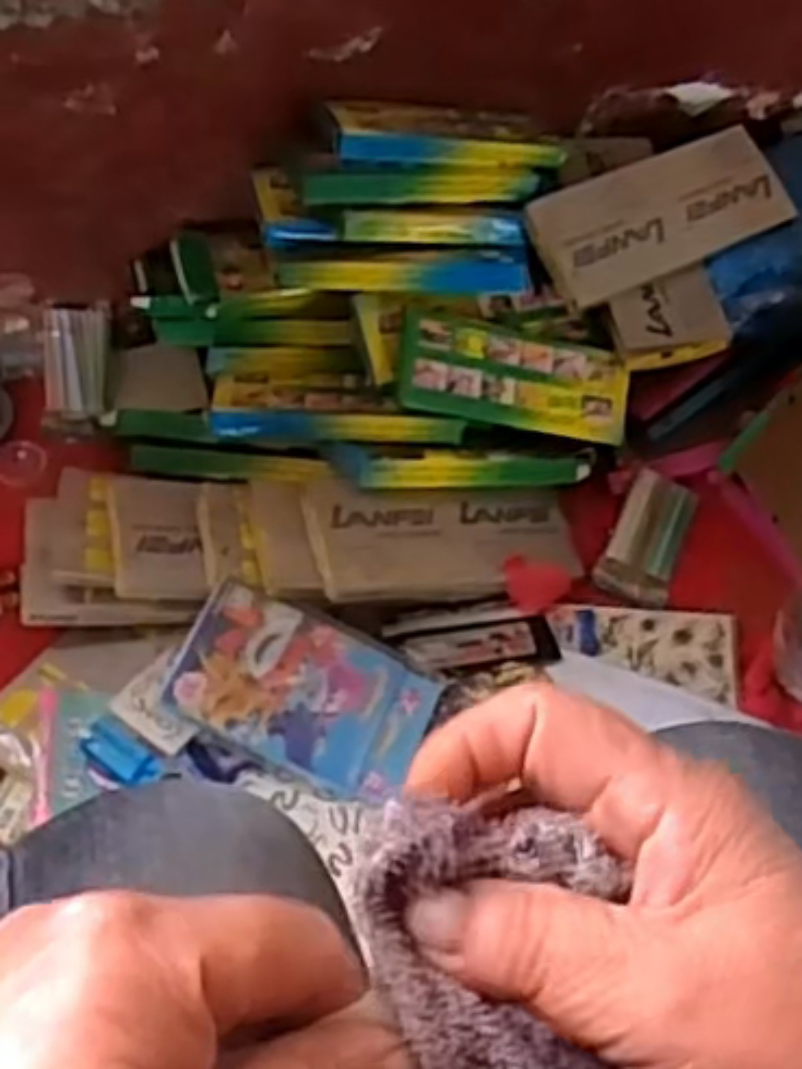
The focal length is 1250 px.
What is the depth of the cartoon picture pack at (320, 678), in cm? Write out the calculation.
Endpoints: (186, 635), (417, 750)
Actual size ≈ 17.1 cm
Size in the image = √((417 − 186)² + (750 − 635)²) = 258 px
Depth = focal length × actual size ÷ size in the image = 1250 × 17.1 ÷ 258 = 82.8 cm
